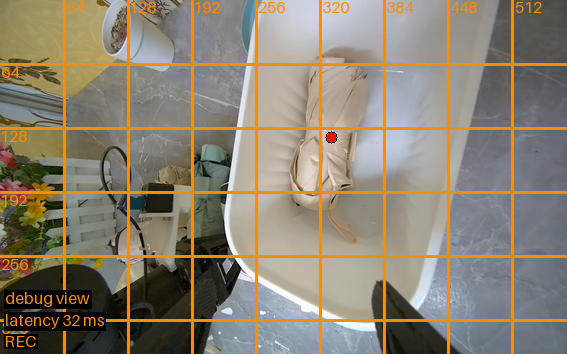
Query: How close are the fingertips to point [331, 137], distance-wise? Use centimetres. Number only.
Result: 17.2
